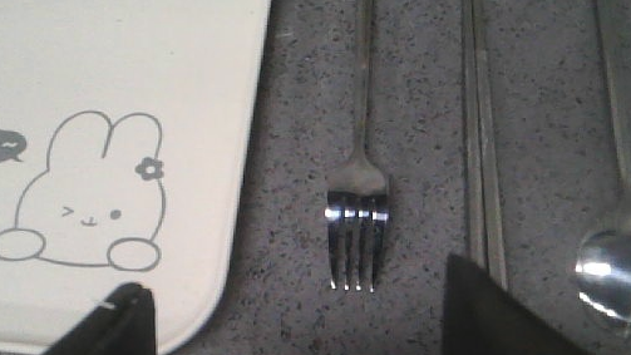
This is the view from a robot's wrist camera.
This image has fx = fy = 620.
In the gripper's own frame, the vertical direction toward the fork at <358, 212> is down.
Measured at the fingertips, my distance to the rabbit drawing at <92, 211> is 15.8 cm.
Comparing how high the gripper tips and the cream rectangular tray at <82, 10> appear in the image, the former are lower.
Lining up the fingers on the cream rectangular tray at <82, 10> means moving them 10.6 cm to the left and 3.0 cm up.
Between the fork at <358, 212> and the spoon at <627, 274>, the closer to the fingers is the fork.
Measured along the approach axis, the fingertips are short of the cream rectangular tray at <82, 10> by 20.9 cm.
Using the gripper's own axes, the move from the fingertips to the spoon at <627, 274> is 12.1 cm to the right, 5.2 cm down and 10.4 cm forward.
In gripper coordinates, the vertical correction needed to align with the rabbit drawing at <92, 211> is 3.9 cm down.
